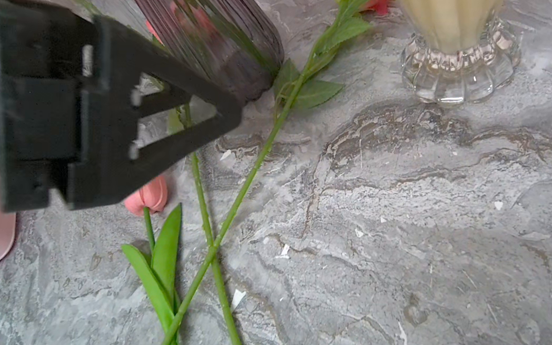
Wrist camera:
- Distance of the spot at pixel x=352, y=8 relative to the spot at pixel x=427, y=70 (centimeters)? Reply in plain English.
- The estimated distance from the spot at pixel x=352, y=8 to the spot at pixel x=427, y=70 is 9.8 centimeters.
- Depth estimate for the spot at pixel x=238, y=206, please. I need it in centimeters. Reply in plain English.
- From the viewpoint of this photo, the spot at pixel x=238, y=206 is 30.4 centimeters away.
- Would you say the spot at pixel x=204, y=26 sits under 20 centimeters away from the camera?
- no
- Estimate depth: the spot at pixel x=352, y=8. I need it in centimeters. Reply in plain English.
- In camera coordinates, the spot at pixel x=352, y=8 has a depth of 31.6 centimeters.
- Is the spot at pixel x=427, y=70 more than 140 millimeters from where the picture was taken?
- yes
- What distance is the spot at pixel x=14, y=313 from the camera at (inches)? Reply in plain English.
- The z-distance from the camera to the spot at pixel x=14, y=313 is 15.7 inches.
